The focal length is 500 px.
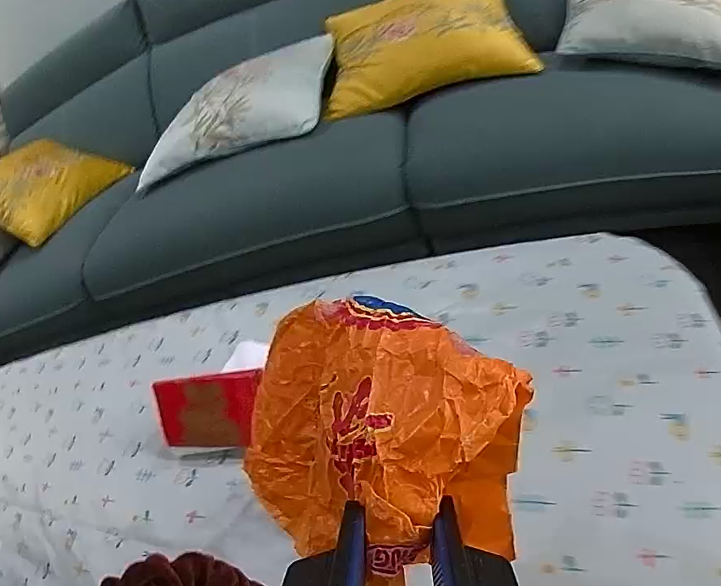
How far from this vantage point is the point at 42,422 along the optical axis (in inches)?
18.26

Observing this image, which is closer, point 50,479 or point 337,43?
point 50,479

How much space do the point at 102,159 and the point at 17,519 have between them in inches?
48.89

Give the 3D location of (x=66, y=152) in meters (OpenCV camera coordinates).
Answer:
(-0.883, -0.466, 1.300)

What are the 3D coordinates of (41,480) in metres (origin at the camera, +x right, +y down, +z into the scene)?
(-0.316, 0.163, 0.393)

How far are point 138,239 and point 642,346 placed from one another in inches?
35.67

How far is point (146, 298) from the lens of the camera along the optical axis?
95.6cm

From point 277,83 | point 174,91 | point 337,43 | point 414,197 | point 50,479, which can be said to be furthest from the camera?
point 174,91

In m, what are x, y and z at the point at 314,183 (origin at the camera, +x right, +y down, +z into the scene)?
(-0.079, -0.189, 0.844)

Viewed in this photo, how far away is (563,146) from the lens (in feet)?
2.399

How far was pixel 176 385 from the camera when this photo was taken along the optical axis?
0.343 meters

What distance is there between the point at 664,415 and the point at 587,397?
5.2 cm

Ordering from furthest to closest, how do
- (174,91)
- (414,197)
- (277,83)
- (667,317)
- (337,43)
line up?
(174,91) → (337,43) → (277,83) → (414,197) → (667,317)

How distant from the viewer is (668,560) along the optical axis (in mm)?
194

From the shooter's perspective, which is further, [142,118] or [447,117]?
[142,118]

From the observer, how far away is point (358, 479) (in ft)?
0.371

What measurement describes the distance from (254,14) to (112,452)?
1.255m

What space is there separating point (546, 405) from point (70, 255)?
1080mm

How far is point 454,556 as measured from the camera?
86mm

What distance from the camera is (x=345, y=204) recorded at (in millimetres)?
831

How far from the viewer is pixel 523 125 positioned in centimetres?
76.2

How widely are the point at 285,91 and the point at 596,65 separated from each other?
0.613 metres

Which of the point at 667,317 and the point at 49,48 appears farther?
the point at 49,48
